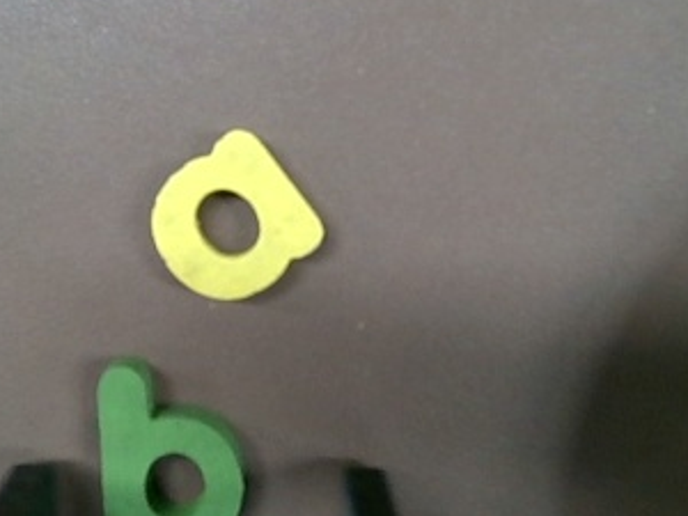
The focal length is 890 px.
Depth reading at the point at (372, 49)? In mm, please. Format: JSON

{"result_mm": 152}

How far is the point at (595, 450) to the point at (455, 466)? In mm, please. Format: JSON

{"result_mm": 24}

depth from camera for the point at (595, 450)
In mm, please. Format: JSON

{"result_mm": 161}

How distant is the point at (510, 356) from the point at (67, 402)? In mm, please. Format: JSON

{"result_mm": 78}

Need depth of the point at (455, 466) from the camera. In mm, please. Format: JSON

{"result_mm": 161}

